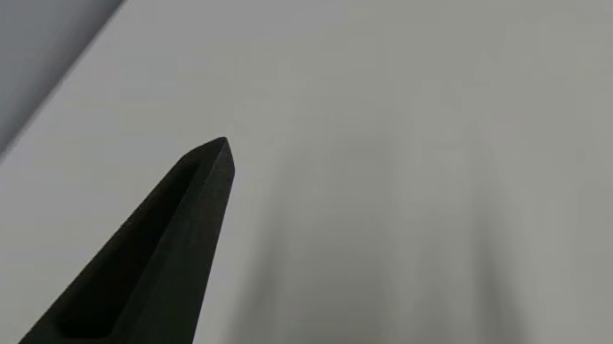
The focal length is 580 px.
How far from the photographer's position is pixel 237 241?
0.31 m

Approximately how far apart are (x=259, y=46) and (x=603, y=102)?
0.25 m

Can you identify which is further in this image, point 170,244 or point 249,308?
point 249,308

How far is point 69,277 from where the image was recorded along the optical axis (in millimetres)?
307

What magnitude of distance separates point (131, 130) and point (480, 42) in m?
0.25

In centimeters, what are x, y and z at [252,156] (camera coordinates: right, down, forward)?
(-3.0, -0.9, 35.4)

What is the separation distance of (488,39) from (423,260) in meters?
0.22

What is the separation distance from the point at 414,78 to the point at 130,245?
1.061 ft

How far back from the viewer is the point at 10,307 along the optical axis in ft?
0.98

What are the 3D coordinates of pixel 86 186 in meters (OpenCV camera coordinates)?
(-0.123, 0.008, 0.356)

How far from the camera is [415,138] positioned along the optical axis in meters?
0.35

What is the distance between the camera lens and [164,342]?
3.47 inches

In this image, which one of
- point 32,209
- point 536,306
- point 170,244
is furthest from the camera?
point 32,209

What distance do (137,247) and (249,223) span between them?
219 millimetres

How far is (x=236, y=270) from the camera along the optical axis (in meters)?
0.29

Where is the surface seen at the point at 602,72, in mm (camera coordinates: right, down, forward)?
(205, -70, 370)

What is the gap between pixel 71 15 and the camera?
0.49 metres

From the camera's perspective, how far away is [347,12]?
0.47m

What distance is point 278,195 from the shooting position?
327 millimetres

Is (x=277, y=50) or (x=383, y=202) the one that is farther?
(x=277, y=50)

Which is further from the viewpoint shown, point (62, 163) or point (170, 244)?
point (62, 163)

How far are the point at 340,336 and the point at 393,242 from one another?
0.06 metres

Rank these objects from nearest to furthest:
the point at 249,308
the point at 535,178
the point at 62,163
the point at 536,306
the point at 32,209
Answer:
the point at 536,306 < the point at 249,308 < the point at 535,178 < the point at 32,209 < the point at 62,163
